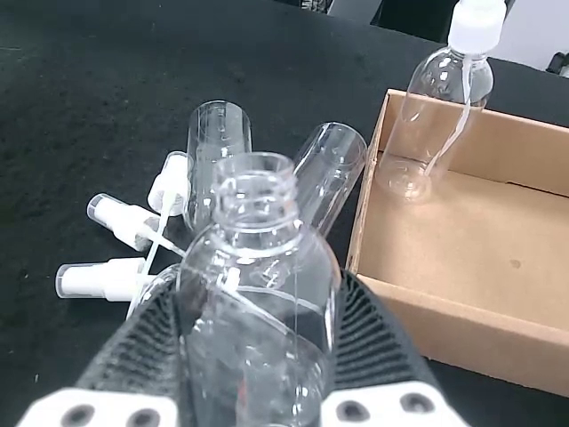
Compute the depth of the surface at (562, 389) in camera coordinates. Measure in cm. 21cm
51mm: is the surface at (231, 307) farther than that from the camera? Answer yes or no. yes
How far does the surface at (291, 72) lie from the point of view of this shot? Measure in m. 0.40m
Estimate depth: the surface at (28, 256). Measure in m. 0.25m
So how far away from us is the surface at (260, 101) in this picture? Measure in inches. 14in
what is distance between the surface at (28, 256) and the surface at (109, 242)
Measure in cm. 5cm
